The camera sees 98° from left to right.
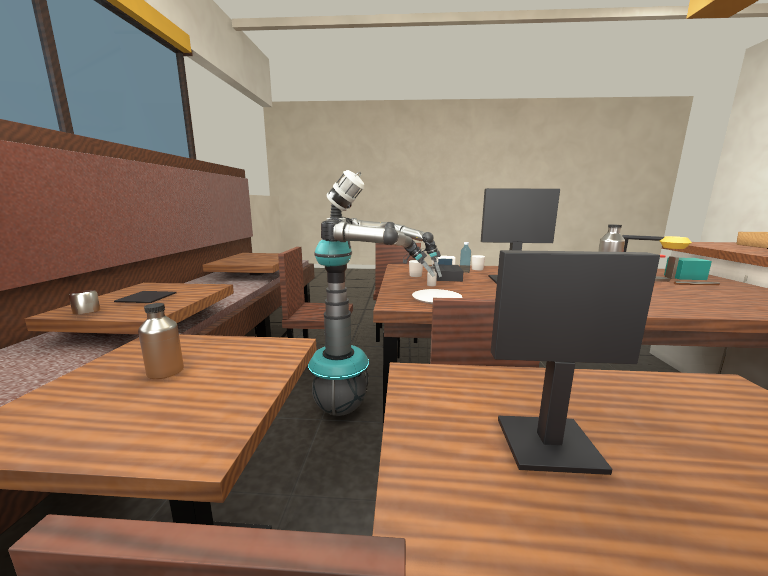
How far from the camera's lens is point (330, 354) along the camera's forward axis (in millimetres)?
1966

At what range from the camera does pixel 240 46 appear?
380.2 cm

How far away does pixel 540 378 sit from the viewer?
1.023 m

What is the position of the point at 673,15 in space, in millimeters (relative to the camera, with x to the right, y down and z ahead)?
(2858, -2690, 3291)

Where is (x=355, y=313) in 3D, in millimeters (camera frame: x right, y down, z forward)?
(-343, 307, 4013)

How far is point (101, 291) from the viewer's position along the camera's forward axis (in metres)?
2.034

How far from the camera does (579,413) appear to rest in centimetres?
85.3

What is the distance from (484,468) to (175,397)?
813mm

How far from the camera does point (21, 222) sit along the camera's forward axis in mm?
1559

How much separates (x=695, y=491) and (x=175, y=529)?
85.7cm

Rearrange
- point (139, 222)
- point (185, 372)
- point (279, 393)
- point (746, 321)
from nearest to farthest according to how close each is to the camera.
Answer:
1. point (279, 393)
2. point (185, 372)
3. point (746, 321)
4. point (139, 222)

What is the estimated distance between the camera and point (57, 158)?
171.4cm

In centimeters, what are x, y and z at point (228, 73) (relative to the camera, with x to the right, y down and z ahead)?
(-166.1, -229.1, 356.1)

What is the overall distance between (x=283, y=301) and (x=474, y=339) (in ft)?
5.031

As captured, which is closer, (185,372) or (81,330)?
(185,372)

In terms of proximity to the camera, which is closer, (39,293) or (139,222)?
(39,293)

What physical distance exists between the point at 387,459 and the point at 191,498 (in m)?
0.390

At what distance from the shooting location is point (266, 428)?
2.788 ft

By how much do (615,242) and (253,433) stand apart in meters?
2.360

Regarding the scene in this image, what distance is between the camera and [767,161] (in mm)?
3927

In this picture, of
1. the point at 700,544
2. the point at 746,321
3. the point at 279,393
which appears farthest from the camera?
the point at 746,321

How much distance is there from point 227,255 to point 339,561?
3571 mm

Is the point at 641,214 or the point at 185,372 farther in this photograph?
the point at 641,214
